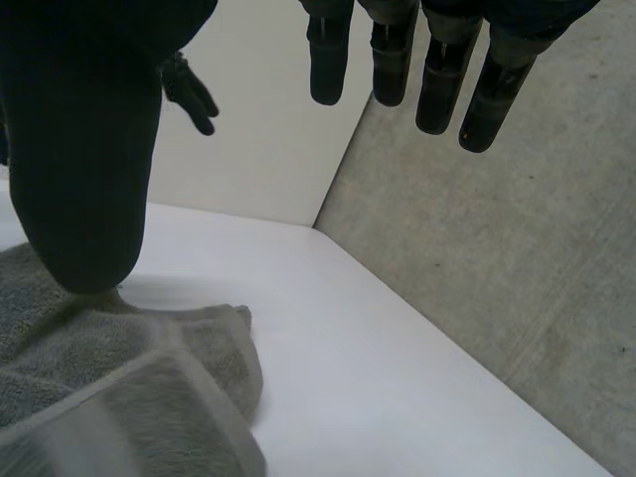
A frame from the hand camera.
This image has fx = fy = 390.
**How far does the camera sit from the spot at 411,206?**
About 824 millimeters.

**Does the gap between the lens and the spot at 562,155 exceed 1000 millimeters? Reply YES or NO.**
NO.

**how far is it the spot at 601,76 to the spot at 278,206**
About 650 millimeters.

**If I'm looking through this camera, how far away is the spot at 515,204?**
About 665 millimeters.

